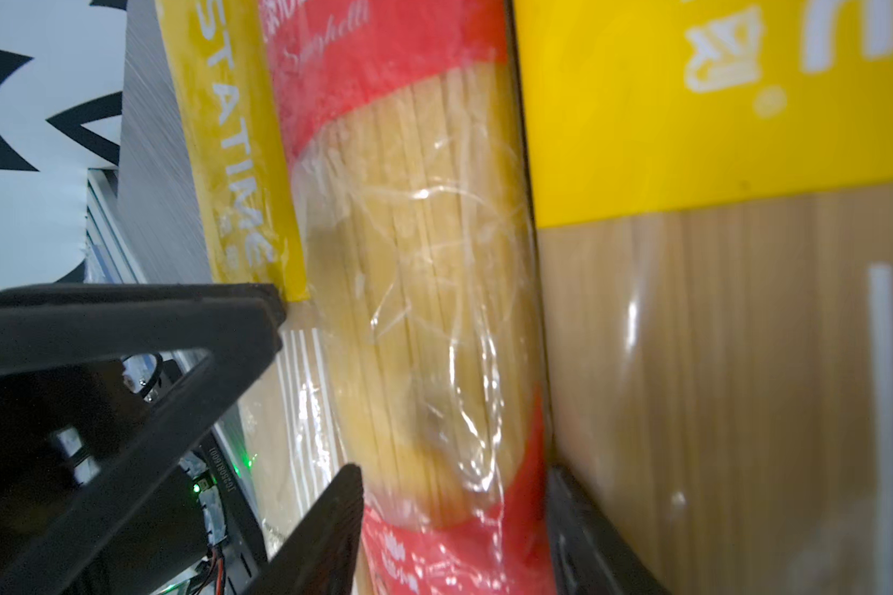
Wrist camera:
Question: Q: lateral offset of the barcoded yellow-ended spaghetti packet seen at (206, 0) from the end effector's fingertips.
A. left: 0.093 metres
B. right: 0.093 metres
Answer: A

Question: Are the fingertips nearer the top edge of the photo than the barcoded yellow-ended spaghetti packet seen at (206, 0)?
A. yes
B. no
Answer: B

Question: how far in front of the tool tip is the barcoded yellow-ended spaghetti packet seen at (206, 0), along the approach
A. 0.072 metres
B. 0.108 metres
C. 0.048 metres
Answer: B

